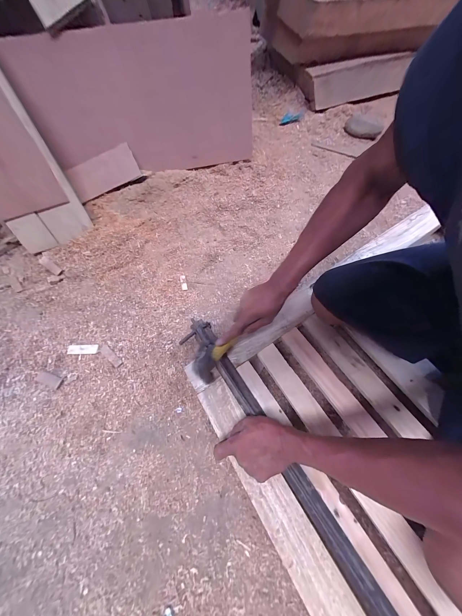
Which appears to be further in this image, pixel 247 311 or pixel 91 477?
pixel 91 477

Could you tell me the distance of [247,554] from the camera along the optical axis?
17.69 inches

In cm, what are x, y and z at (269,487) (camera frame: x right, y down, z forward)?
(7.8, 36.0, 40.9)

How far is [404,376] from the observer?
0.475m

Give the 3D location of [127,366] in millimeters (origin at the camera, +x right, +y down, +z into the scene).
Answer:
(-293, 165, 580)

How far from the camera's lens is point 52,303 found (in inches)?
25.11

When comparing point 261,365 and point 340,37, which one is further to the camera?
point 340,37

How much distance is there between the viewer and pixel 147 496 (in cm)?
49.1

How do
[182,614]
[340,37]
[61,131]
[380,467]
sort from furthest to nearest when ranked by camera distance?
1. [340,37]
2. [61,131]
3. [182,614]
4. [380,467]

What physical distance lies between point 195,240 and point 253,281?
244 millimetres

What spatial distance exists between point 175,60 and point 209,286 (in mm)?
748

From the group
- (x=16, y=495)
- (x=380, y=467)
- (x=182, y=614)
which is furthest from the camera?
(x=16, y=495)

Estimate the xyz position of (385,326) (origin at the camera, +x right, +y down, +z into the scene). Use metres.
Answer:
(0.321, 0.039, 0.426)

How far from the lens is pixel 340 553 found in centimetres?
35.8

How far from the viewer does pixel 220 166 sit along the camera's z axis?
72.2 centimetres

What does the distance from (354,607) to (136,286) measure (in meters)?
0.814

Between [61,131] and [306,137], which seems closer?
[61,131]

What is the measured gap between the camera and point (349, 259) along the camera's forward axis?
2.000 ft

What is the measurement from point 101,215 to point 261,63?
1227 mm

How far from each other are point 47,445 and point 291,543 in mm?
604

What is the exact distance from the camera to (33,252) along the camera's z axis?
2.223 ft

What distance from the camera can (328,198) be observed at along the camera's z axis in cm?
37.5

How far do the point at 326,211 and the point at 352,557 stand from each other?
2.016 feet
